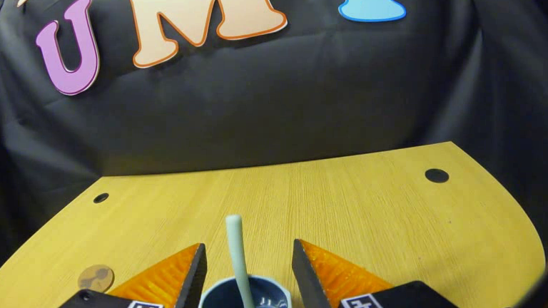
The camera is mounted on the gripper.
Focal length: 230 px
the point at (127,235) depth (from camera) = 35.5 centimetres
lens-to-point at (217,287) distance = 16.6 centimetres
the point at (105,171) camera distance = 58.0 centimetres
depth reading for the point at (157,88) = 46.4 centimetres
